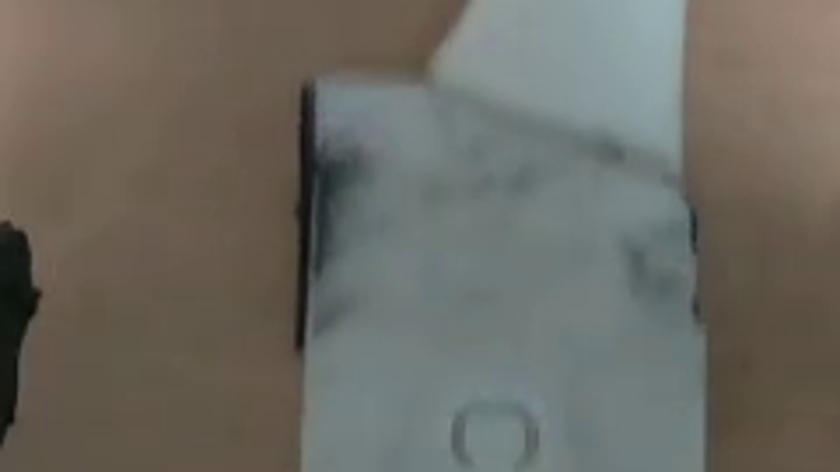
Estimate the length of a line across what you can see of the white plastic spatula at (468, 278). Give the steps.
Actual span ~ 4.6 cm
Endpoints: (305, 274), (694, 284)
Span in the image = sqrt((694 - 305)**2 + (284 - 274)**2) = 389 px
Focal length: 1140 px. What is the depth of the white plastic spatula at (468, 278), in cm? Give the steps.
Depth = focal length * actual span / span in the image = 1140 * 4.6 / 389 = 13.5 cm
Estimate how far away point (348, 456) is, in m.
0.13
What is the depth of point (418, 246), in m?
0.13
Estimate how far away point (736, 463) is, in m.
0.16
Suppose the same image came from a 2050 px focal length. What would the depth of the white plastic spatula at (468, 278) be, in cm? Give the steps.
Depth = focal length * actual span / span in the image = 2050 * 4.6 / 389 = 24.2 cm
